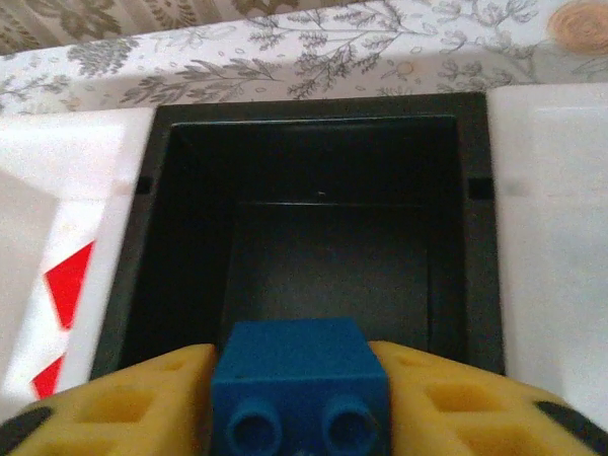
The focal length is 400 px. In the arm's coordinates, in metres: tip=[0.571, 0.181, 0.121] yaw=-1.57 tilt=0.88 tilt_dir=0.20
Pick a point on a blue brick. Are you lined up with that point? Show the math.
Blue brick: pixel (296, 370)
Where the gripper would land if lowered straight down: (291, 363)
Gap right in the picture ≈ 0.006 m
Gap up in the picture ≈ -0.002 m
Picture right, in the arm's axes = (cos(yaw), sin(yaw)) = (cos(-1.57), sin(-1.57)) = (0.001, -1.000)
Picture up, in the arm's axes = (-sin(yaw), cos(yaw)) = (1.000, 0.001)
Move = gap right × picture right + gap up × picture up = 0.006 × (0.001, -1.000) + (-0.002) × (1.000, 0.001) = (-0.002, -0.006) m
Target = tip + move = (0.571, 0.181) + (-0.002, -0.006) = (0.569, 0.175) m
Distance to move = √((-0.002)² + (-0.006)²) = 0.006 m
Lined up (within 0.02 m)? 0.006 < 0.02, so yes
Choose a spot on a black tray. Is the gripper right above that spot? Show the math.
Black tray: pixel (313, 107)
Where the gripper would land if lowered straight down: (291, 363)
Gap right in the picture ≈ 0.006 m
Gap up in the picture ≈ 0.086 m
Picture right, in the arm's axes = (cos(yaw), sin(yaw)) = (cos(-1.57), sin(-1.57)) = (0.001, -1.000)
Picture up, in the arm's axes = (-sin(yaw), cos(yaw)) = (1.000, 0.001)
Move = gap right × picture right + gap up × picture up = 0.006 × (0.001, -1.000) + 0.086 × (1.000, 0.001) = (0.086, -0.006) m
Target = tip + move = (0.571, 0.181) + (0.086, -0.006) = (0.657, 0.175) m
Distance to move = √(0.086² + (-0.006)²) = 0.086 m
Lined up (within 0.02 m)? 0.086 ≥ 0.02, so no
